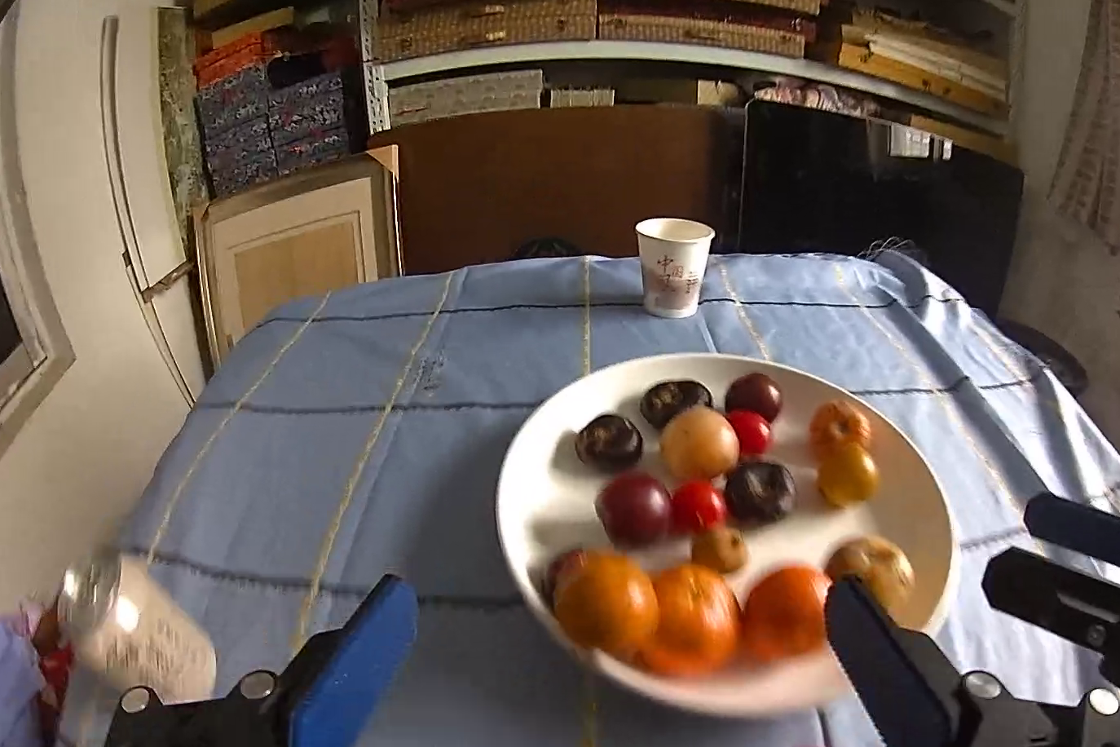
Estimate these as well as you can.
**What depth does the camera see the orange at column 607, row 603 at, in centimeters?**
About 17.7 cm.

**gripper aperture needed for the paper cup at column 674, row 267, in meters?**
Somewhere near 0.061 m.

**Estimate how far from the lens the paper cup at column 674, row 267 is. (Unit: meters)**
That's 0.439 m.

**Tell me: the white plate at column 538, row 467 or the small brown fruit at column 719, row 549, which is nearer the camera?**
The small brown fruit is nearer.

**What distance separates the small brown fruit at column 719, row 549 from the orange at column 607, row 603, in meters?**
0.077 m

